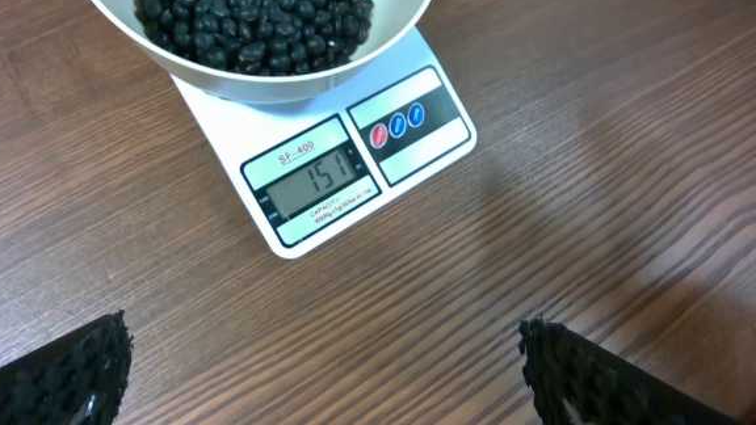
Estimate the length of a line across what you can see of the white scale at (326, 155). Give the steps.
True size: about 15.0 cm
Edge pixels: (227, 172), (433, 55)
Apparent size = sqrt((433 - 227)^2 + (172 - 55)^2) = 237 px
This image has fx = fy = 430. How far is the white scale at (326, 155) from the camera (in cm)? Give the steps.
Depth = focal length * true size / apparent size = 430 * 15.0 / 237 = 27.2 cm
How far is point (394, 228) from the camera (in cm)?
27.3
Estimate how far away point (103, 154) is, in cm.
25.0
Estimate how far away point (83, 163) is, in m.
0.247
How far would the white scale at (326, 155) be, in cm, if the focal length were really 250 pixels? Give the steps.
Depth = focal length * true size / apparent size = 250 * 15.0 / 237 = 15.8 cm
